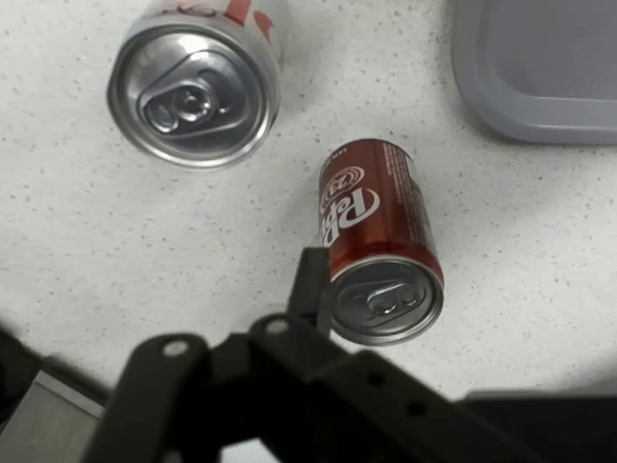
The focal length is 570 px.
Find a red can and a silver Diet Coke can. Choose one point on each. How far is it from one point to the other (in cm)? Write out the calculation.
Red can: at (374, 217), depth ≈ 25.7 cm
Silver Diet Coke can: at (195, 79), depth ≈ 18.7 cm
Gap across the image ≈ 7.4 cm
Depth gap = 25.7 − 18.7 = 7.0 cm
Total distance = √(gap across the image² + depth gap²) = √(7.4² + 7.0²) = 10.2 cm
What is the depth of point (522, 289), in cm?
39.9
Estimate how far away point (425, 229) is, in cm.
26.6
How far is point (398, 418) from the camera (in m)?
0.081
